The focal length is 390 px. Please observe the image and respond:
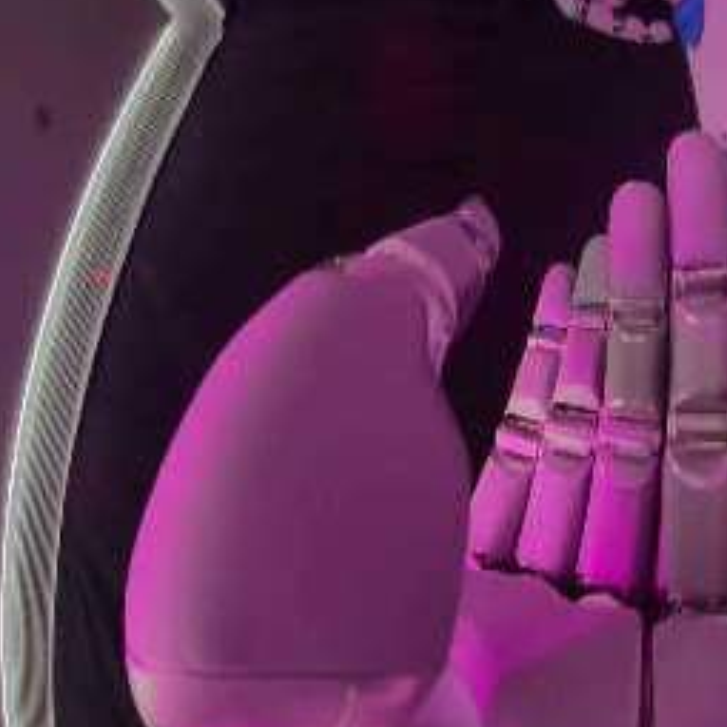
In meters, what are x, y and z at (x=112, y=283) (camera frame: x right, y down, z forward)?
(-1.049, -0.248, 1.428)

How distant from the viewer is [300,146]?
1.086 m

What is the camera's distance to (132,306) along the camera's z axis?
1.373 metres

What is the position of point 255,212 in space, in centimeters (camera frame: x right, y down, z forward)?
(-33.7, -36.1, 112.3)

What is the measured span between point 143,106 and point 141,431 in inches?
44.55

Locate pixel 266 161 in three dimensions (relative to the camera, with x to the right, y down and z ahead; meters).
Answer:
(-0.321, -0.505, 1.148)

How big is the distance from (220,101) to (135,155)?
1.455 feet

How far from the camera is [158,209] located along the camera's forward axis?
4.671ft

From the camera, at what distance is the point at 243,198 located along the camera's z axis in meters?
1.165

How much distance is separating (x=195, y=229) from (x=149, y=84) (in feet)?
2.534

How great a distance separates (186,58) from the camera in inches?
60.29

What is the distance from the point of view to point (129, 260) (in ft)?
4.777

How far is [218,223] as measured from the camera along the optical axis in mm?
1202

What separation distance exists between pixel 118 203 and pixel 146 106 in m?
0.378

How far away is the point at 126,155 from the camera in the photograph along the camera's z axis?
1438 millimetres

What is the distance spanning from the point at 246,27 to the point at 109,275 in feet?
3.383

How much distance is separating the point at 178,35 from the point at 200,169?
0.743 m

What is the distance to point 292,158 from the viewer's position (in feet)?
3.590
